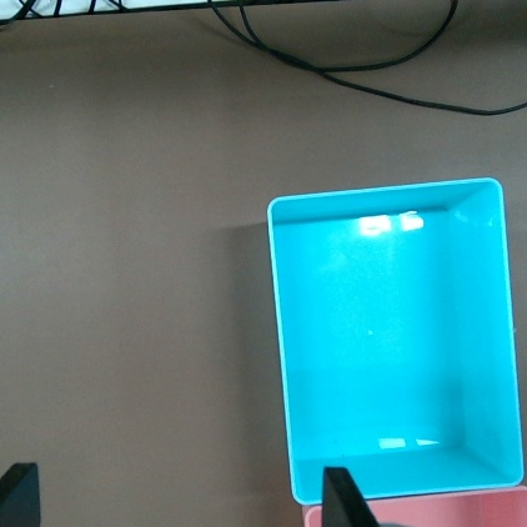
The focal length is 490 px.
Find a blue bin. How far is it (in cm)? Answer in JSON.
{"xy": [389, 349], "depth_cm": 59.1}
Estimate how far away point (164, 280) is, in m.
0.596
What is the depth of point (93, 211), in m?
0.597
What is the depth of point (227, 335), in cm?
59.5
